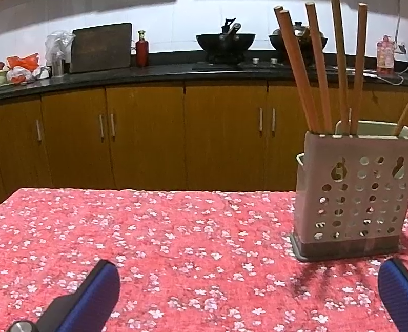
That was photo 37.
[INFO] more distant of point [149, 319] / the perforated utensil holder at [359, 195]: the perforated utensil holder at [359, 195]
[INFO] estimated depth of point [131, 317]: 250 mm
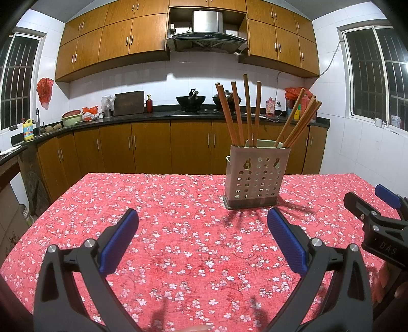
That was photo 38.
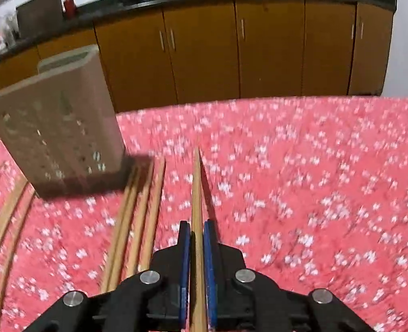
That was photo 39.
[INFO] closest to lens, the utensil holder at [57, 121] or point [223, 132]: the utensil holder at [57, 121]
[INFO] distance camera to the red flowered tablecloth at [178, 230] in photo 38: 269 mm
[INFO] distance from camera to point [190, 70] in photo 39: 1308 mm
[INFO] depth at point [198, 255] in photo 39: 108 mm
